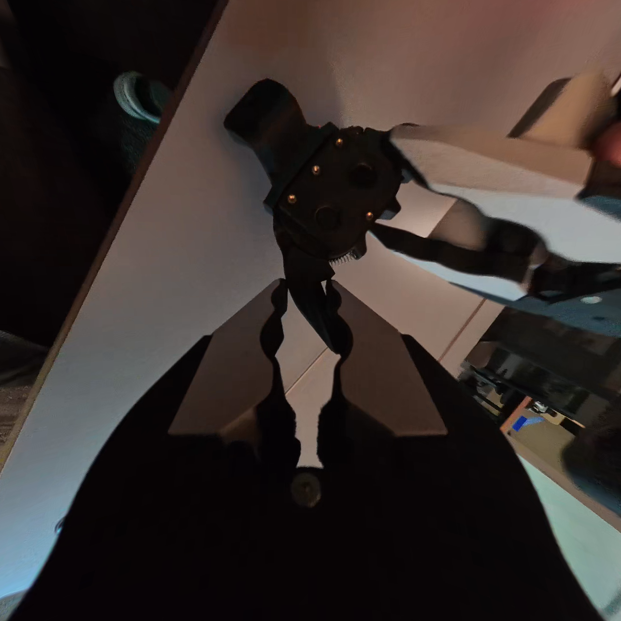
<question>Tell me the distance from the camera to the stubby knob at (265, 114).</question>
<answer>~116 millimetres</answer>
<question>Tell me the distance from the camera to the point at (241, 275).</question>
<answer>~196 millimetres</answer>
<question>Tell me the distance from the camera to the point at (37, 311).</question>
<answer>~149 millimetres</answer>
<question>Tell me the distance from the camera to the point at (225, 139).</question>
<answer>~148 millimetres</answer>
